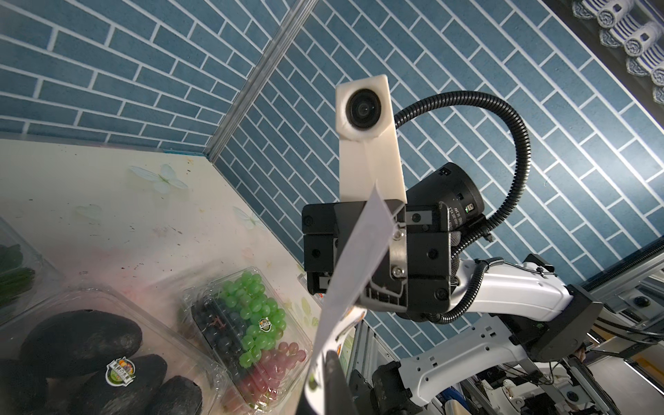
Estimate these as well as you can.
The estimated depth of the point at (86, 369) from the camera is 22.1 cm.
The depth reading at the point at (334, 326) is 8.8 cm.
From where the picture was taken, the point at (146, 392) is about 23.6 cm away.
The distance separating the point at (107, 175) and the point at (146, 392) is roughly 38.8 cm.
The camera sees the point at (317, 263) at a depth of 16.0 cm.
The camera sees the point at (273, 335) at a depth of 36.6 cm.
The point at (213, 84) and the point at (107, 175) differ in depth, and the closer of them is the point at (107, 175).
